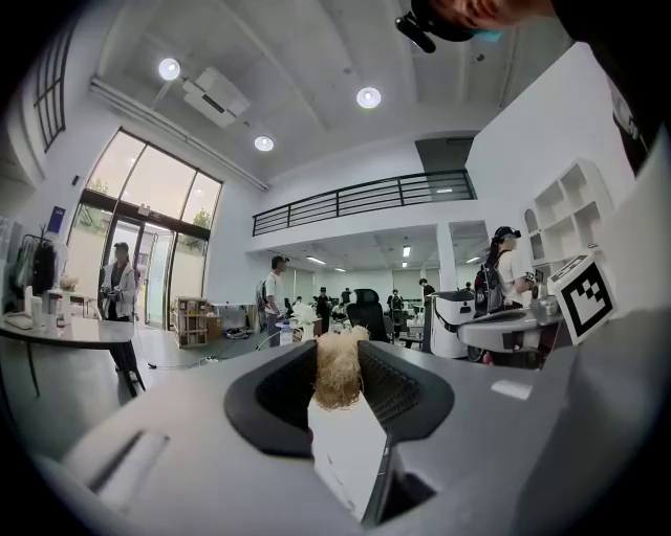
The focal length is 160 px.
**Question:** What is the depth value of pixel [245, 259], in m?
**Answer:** 4.539 meters

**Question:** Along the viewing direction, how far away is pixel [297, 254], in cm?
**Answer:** 565.5 centimeters

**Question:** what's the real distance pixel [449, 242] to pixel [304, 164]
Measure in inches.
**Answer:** 178.1 inches

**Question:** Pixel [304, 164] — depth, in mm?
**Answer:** 4446 millimeters

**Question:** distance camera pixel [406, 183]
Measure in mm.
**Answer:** 3152 millimeters

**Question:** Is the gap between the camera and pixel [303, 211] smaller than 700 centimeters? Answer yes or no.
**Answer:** Yes

